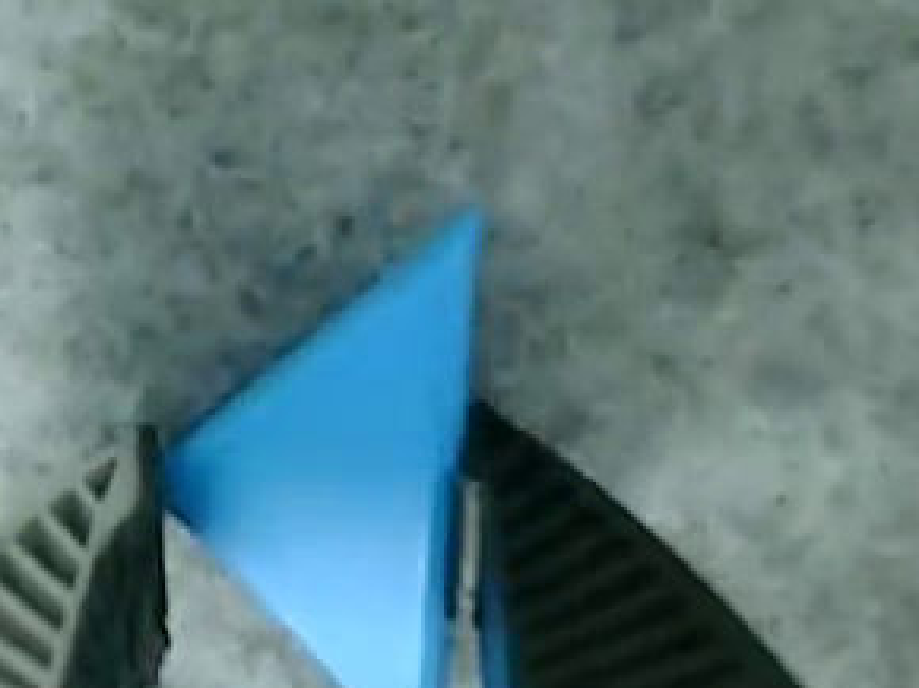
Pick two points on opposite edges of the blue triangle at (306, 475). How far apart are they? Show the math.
True span ≈ 2.3 cm
Edges: (169, 465), (457, 488)
Span in pixels = √((457 - 169)² + (488 - 465)²) = 289 px
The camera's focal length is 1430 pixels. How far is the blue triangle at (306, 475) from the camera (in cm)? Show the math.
Distance from the camera = focal length × true span / span in pixels = 1430 × 2.3 / 289 = 11.4 cm
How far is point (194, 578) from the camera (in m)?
0.120
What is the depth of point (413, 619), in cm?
11.6
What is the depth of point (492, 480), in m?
0.112
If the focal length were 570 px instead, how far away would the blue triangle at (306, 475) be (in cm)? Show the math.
Distance from the camera = focal length × true span / span in pixels = 570 × 2.3 / 289 = 4.5 cm
